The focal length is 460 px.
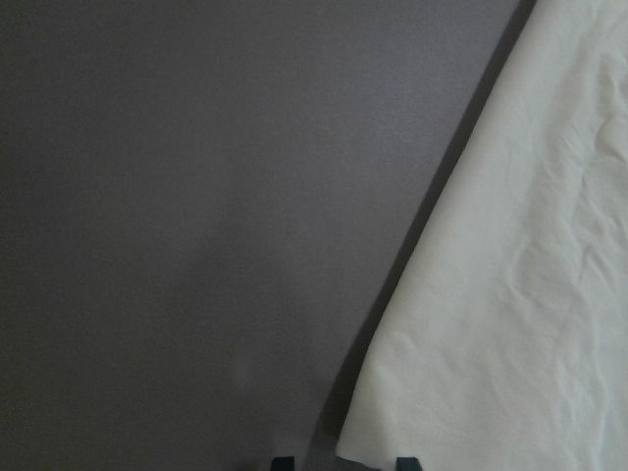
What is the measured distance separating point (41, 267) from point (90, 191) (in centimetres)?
2.5

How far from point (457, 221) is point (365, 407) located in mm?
87

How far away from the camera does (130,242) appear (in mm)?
140

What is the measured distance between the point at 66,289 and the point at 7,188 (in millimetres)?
32

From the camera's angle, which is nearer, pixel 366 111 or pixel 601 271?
pixel 366 111

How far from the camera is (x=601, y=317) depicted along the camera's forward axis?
0.220 m

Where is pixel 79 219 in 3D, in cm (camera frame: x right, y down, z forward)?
(-6.9, -0.6, 13.3)

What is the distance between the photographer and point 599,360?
0.708ft

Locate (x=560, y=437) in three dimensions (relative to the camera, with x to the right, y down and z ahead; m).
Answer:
(0.108, 0.087, 0.199)

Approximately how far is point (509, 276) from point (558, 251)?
32 millimetres

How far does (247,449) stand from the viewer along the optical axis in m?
0.154

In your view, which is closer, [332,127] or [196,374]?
[196,374]

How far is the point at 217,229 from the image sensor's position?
0.153 m

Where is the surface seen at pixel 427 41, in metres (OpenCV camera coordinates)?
(0.050, -0.087, 0.202)

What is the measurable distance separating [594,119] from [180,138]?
0.695 feet

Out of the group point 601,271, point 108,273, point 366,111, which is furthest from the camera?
point 601,271

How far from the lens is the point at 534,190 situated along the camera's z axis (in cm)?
21.7

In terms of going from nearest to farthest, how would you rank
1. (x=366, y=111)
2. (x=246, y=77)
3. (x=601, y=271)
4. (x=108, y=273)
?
(x=108, y=273) < (x=246, y=77) < (x=366, y=111) < (x=601, y=271)

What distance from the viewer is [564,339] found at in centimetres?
20.8

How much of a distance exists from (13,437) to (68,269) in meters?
0.047

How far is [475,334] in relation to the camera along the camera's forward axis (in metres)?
0.193

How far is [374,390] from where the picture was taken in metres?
0.168

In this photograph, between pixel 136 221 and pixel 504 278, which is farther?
pixel 504 278
